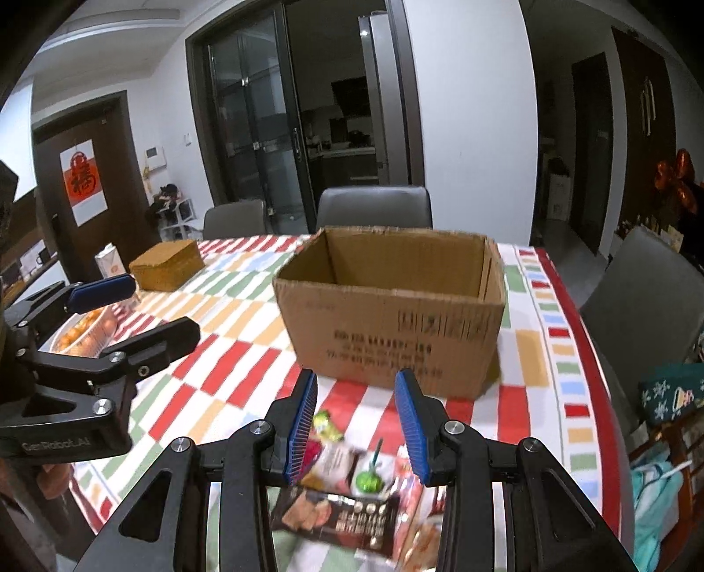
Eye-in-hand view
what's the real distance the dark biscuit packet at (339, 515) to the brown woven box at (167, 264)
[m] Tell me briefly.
About 0.708 meters, straight-line.

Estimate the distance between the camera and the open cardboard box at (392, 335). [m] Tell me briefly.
Estimated at 0.259 meters.

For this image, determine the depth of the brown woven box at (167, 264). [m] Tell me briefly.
Roughly 0.602 meters from the viewpoint.

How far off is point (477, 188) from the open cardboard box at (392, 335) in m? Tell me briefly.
I'd say 1.262 meters.

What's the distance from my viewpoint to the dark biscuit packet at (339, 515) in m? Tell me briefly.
About 0.189 meters from the camera.

